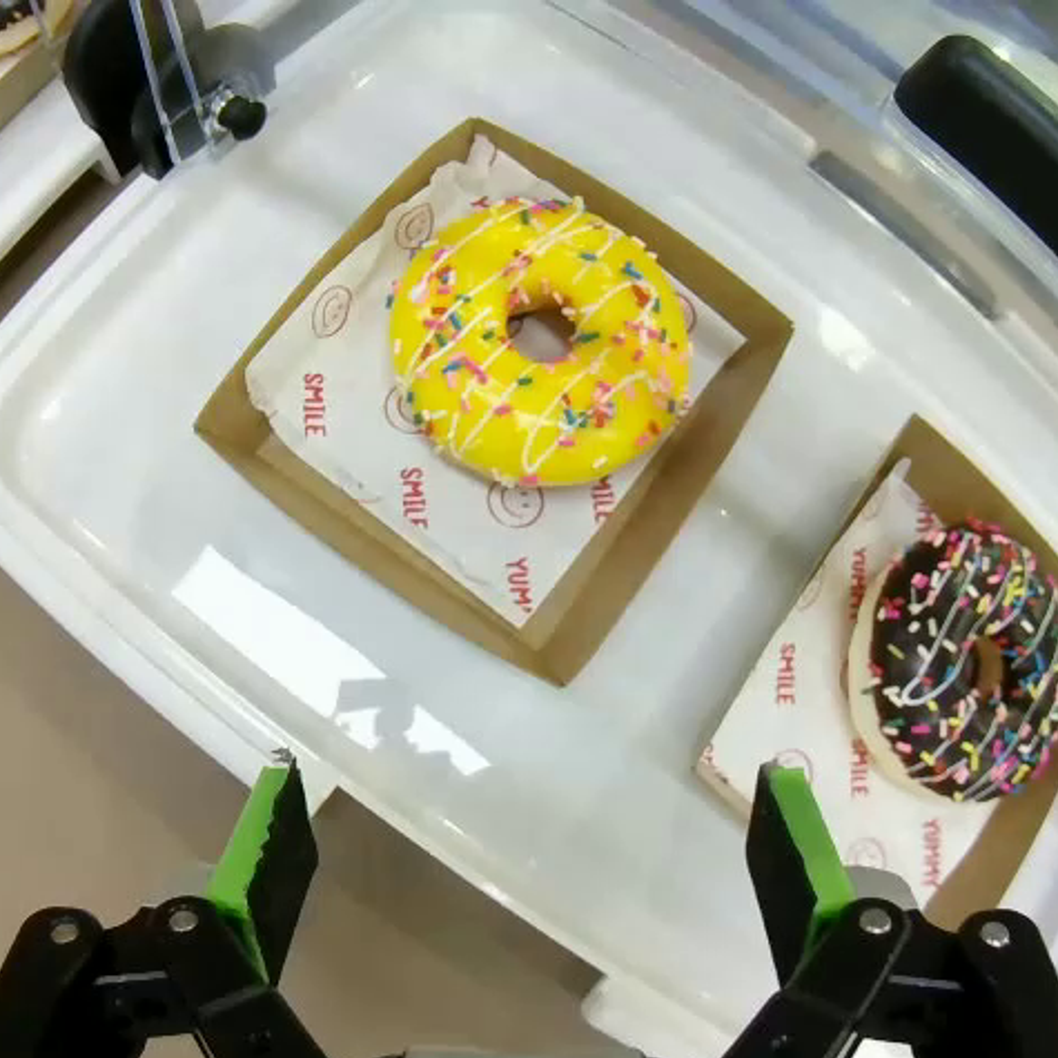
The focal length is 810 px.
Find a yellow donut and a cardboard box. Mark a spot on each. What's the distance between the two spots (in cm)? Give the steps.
Yellow donut: pixel (524, 422), depth: about 22.4 cm
Cardboard box: pixel (575, 618), depth: about 24.6 cm
Gap across the image: about 5.9 cm
Depth gap = 24.6 - 22.4 = 2.2 cm
Distance = sqrt(gap across the image^2 + depth gap^2) = sqrt(5.9^2 + 2.2^2) = 6.3 cm
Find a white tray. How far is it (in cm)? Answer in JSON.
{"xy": [564, 800], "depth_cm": 24.1}
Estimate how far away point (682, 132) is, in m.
0.284
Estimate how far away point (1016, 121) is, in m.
0.069
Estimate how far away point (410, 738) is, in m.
0.239
